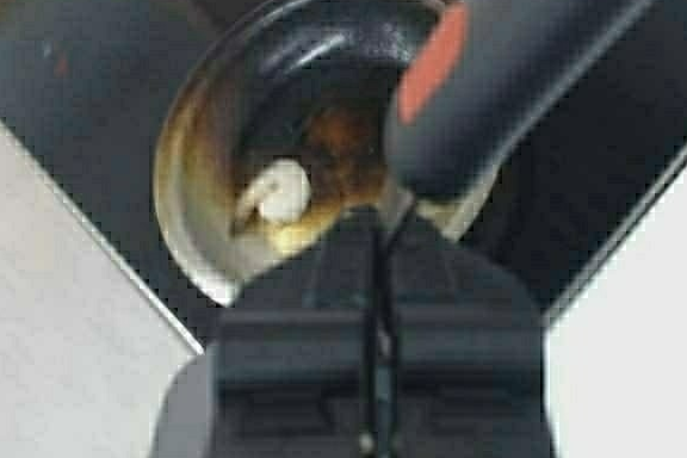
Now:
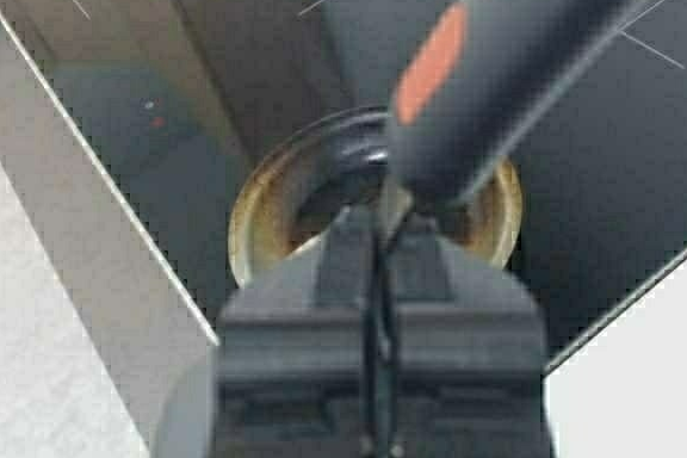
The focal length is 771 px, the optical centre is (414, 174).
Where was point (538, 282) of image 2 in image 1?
[553, 202]
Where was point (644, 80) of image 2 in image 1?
out of view
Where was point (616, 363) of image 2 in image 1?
[676, 295]
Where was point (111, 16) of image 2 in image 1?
out of view
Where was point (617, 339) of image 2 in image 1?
[672, 262]
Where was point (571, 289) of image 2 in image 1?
[599, 204]
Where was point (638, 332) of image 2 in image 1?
out of view
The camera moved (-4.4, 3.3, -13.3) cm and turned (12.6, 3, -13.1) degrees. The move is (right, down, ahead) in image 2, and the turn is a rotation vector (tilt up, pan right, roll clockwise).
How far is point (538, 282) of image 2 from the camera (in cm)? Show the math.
Match in image 1: (553, 202)
Lens distortion: small
Without the rotation = (553, 202) rotated by (-12.6, -3, 13.1) degrees = (486, 401)
Shift in y = 401 − 282 = 119 px
Pixels from centre = 401 − 174 = 227 px
Depth = (focal length × move down − pixels from centre × move ahead) / shift = (771 × 3.3 − 227 × (-13.3)) / 119 = (2544.3 − (-3019.1)) / 119 = 5563.4 / 119 = 46.8 cm
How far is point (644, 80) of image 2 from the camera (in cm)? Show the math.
Match in image 1: out of view, so can't triangulate
Depth by eye ≈ 55.3 cm
